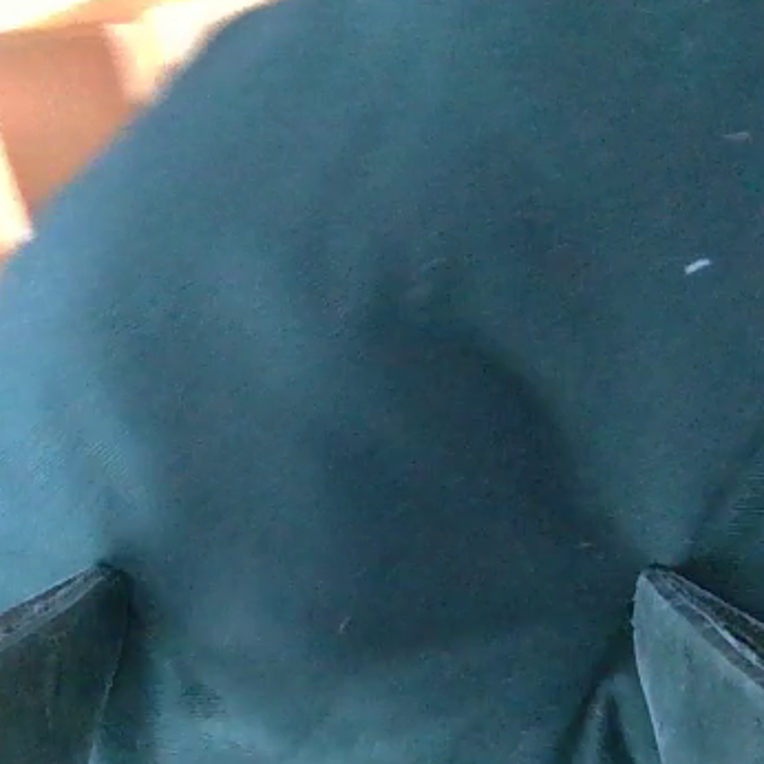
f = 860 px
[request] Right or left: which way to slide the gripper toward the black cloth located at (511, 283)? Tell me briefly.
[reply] Hmm, right.
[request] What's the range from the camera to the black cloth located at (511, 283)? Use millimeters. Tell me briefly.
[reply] Roughly 121 millimetres from the viewpoint.
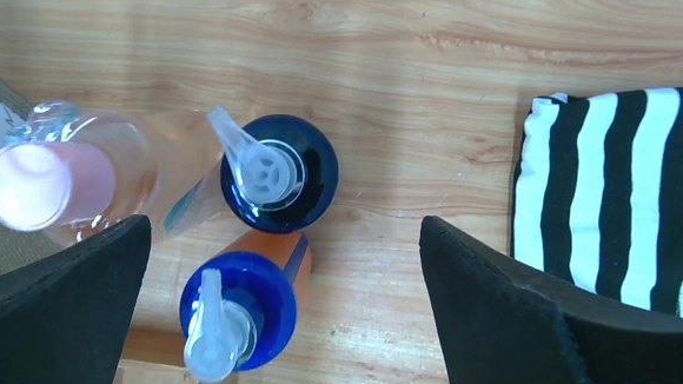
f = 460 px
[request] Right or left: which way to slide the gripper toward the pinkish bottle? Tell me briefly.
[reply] Hmm, left.
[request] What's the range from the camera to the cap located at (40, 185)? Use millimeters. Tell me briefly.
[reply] Roughly 147 millimetres from the viewpoint.
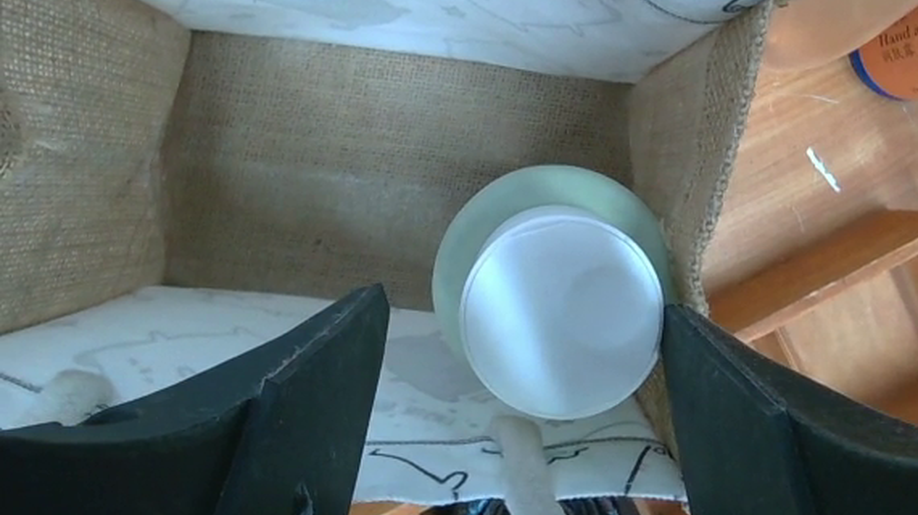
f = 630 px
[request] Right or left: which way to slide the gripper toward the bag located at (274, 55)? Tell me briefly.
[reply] Hmm, left.
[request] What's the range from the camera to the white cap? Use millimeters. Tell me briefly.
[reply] Roughly 134 millimetres from the viewpoint.
